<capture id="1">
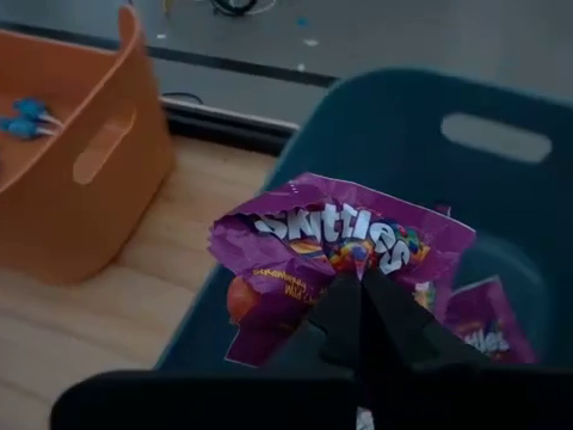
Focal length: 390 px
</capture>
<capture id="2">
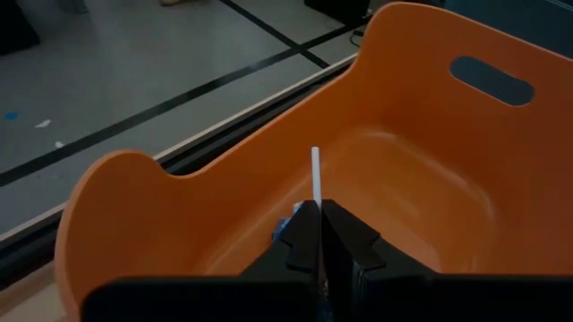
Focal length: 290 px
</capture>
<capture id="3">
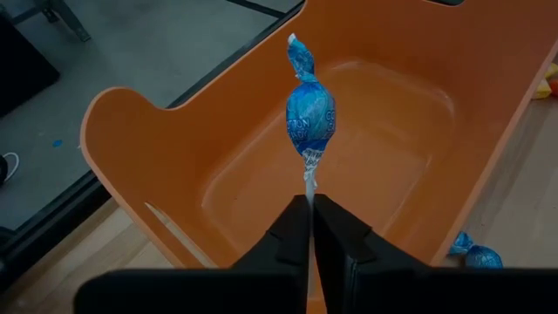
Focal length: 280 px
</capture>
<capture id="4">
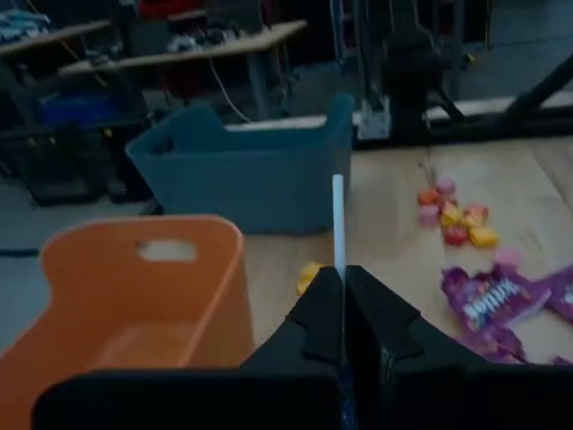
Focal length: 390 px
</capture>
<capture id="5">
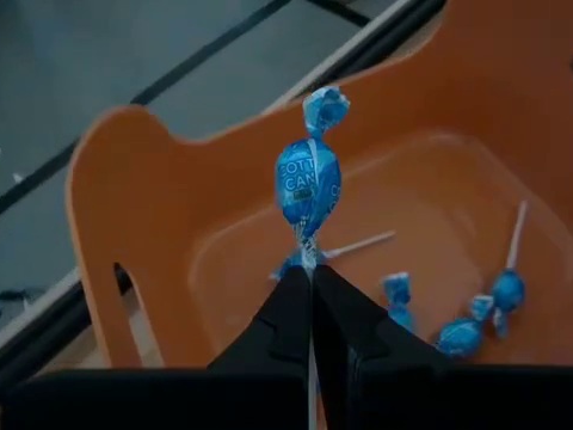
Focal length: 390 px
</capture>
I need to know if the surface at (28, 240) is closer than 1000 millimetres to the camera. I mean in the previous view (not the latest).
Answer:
No
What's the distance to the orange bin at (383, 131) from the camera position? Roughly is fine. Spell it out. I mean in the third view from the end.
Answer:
Two hundred sixty-two millimetres
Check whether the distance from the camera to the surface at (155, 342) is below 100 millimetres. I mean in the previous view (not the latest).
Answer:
No
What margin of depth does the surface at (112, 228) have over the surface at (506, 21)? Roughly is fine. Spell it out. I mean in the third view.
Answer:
Forty-five millimetres
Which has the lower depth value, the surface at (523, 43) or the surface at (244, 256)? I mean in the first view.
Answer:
The surface at (244, 256)
